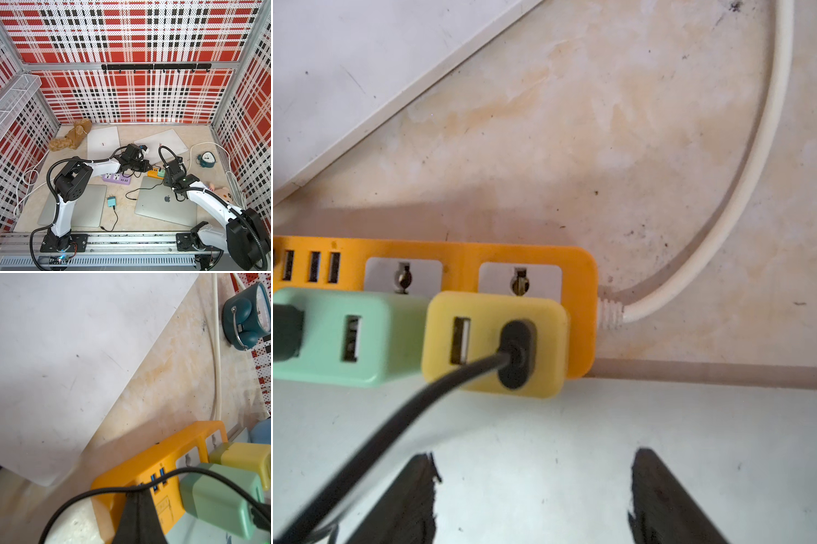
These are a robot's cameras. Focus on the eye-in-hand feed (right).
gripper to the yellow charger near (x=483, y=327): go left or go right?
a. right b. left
b. left
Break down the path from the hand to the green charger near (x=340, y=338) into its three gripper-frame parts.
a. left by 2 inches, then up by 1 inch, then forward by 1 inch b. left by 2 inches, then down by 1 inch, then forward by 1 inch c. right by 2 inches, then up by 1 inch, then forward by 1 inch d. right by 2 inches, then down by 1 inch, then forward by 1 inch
a. left by 2 inches, then up by 1 inch, then forward by 1 inch
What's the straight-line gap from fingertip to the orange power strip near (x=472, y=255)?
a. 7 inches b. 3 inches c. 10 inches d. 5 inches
b. 3 inches
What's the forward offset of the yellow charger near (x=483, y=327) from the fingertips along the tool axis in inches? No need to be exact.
1 inch
